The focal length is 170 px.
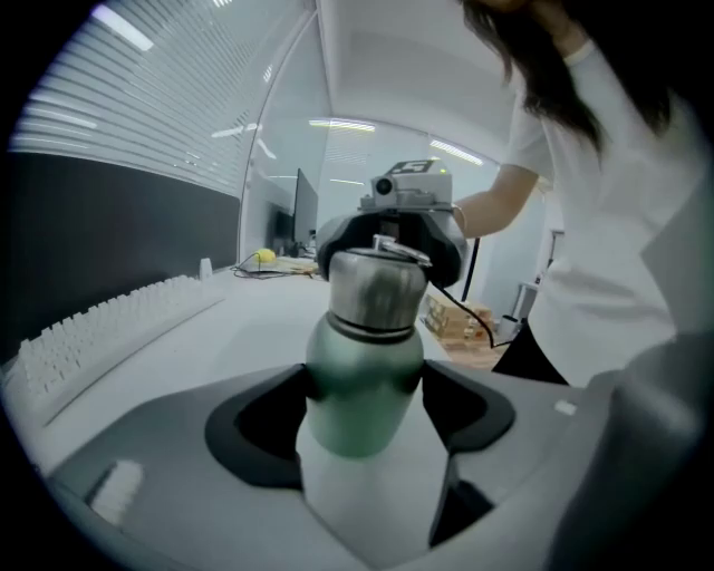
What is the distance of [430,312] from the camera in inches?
65.61

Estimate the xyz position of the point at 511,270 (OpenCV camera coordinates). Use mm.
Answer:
(2097, -176, 1827)

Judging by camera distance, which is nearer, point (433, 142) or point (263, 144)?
point (263, 144)

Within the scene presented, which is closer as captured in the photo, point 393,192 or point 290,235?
point 393,192

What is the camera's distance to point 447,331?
4.676 feet

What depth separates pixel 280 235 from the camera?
2.965ft

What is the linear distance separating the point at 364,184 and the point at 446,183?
67.61 inches

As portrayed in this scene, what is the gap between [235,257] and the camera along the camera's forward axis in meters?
0.52

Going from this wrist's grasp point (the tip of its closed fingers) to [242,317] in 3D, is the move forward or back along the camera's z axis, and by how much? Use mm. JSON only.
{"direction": "forward", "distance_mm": 134}

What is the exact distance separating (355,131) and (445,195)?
199.3cm

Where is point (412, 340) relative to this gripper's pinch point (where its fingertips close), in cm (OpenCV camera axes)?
(2.4, -1.9, -1.6)

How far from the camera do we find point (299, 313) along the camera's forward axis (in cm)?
29.3

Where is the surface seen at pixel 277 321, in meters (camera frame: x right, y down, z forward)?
(-0.132, 0.063, 0.253)

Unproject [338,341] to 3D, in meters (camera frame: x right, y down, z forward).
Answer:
(-0.011, 0.031, 0.087)

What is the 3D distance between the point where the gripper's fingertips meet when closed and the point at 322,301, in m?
0.27

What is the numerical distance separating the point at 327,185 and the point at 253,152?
1.22 meters

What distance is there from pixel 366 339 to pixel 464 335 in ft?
5.89

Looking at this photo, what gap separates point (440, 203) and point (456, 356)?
4.962ft

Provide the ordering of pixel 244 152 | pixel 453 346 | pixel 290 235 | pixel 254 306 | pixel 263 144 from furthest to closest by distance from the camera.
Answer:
pixel 453 346 → pixel 290 235 → pixel 263 144 → pixel 244 152 → pixel 254 306

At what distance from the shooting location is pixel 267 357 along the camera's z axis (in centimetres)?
17.3

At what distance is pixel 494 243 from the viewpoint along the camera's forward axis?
1.74 m

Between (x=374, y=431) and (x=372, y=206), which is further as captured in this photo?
(x=372, y=206)

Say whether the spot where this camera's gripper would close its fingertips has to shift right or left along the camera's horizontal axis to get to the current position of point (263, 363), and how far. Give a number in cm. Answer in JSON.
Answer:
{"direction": "left", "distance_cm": 11.4}

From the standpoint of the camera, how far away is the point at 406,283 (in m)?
0.08

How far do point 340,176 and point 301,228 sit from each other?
1.06 meters

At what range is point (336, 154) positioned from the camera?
1494mm

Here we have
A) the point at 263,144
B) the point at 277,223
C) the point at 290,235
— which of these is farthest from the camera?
the point at 290,235
